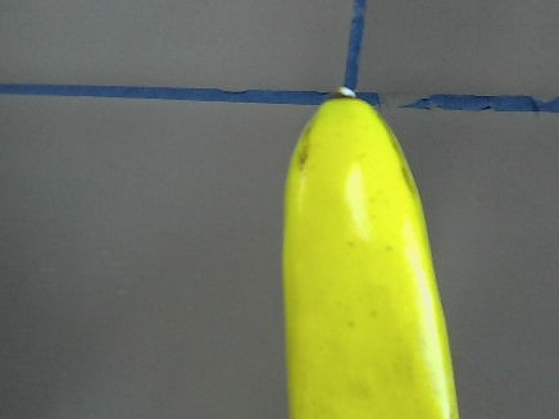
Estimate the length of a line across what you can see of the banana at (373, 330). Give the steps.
True size ≈ 3.5 cm
Endpoints: (286, 339), (443, 323)
Size in pixels = √((443 − 286)² + (339 − 323)²) = 158 px
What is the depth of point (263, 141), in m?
0.449
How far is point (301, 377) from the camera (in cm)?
12.7
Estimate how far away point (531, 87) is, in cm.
37.0
